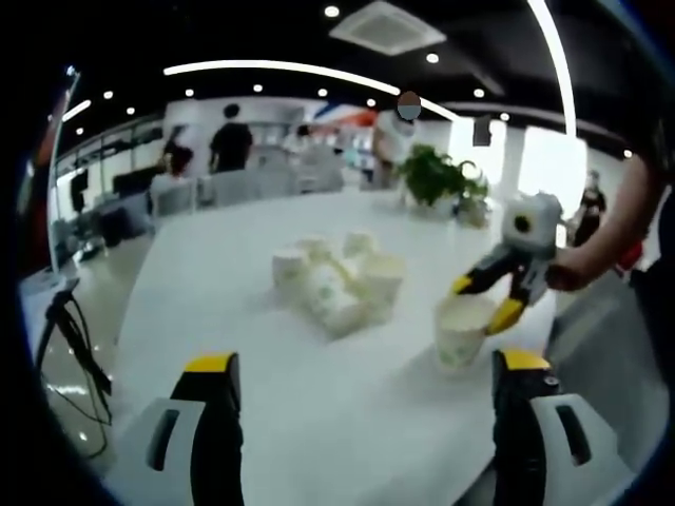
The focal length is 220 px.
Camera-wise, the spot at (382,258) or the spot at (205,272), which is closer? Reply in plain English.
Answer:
The spot at (382,258).
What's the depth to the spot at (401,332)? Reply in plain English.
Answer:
It's about 0.299 metres away.
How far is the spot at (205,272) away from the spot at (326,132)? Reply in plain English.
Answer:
I'd say 5.292 metres.
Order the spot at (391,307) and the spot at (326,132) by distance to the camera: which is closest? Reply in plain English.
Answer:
The spot at (391,307) is closer to the camera.
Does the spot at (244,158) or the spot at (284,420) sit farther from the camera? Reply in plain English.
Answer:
That would be the spot at (244,158).
